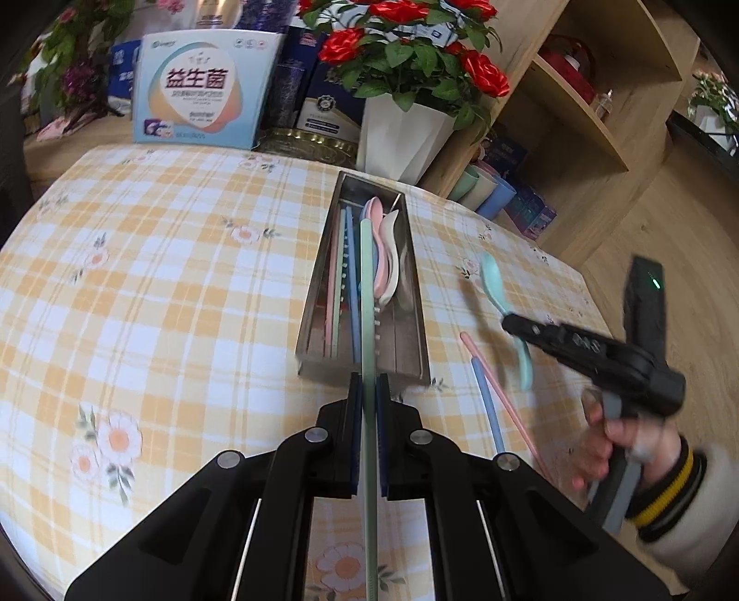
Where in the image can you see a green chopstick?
(368, 301)

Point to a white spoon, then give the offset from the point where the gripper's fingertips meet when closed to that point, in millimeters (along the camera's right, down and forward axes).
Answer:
(395, 266), offset (29, -77, 163)

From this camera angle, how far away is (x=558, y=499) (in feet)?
0.15

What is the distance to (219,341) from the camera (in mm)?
194

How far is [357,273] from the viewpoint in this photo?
289mm

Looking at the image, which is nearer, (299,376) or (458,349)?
(299,376)

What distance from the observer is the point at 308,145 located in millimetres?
533

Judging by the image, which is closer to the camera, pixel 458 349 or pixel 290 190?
pixel 458 349

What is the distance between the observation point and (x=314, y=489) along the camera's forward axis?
0.07m

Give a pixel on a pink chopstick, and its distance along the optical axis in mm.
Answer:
(502, 394), 266 mm

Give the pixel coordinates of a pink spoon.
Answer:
(378, 241)

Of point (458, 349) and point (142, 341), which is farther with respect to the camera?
point (458, 349)

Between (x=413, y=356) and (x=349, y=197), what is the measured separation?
0.26 metres

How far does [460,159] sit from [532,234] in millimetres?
414

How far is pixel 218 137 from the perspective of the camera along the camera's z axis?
0.41 metres

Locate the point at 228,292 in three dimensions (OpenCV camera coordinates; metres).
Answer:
(-0.119, -0.013, 0.223)

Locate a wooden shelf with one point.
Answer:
(578, 116)

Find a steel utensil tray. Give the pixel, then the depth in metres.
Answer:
[411, 296], 0.256 metres

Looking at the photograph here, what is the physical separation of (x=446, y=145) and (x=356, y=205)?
0.24 meters

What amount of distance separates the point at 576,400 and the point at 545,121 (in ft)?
2.69

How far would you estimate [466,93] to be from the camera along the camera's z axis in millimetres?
325

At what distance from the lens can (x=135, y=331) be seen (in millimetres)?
166

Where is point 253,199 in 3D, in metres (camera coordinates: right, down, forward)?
(-0.140, -0.134, 0.313)
